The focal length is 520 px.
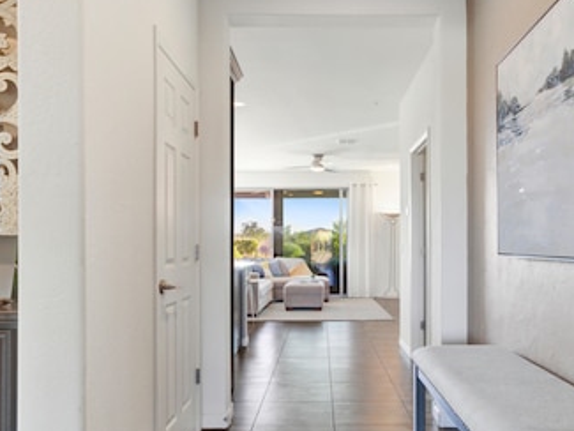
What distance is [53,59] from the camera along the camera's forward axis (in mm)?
1697

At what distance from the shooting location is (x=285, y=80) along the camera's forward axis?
5.08 m

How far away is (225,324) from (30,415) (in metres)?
1.67

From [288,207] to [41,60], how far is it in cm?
972

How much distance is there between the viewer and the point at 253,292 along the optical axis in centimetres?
795

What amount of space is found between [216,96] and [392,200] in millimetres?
8176

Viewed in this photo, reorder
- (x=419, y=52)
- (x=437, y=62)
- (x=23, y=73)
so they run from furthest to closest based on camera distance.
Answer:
(x=419, y=52)
(x=437, y=62)
(x=23, y=73)

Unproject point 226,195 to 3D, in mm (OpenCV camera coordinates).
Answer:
(-369, -121, 3333)

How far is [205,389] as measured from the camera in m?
3.23

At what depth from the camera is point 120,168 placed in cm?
204

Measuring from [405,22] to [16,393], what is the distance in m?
2.91

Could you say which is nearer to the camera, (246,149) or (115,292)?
(115,292)

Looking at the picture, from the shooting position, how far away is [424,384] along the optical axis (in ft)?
7.66

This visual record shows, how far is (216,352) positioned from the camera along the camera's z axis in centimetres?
324

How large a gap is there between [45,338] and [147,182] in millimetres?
868

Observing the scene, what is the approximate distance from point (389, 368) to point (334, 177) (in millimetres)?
6775

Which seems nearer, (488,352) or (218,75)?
(488,352)

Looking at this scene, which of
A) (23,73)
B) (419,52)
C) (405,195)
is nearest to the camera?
(23,73)

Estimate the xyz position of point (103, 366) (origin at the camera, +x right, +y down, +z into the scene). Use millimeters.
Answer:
(-632, 528, 1835)

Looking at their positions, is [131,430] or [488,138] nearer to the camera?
[131,430]

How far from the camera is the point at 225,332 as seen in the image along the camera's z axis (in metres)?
3.27

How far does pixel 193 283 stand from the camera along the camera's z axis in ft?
10.2

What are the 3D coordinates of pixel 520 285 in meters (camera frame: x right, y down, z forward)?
(1.07, 0.32, 2.29)
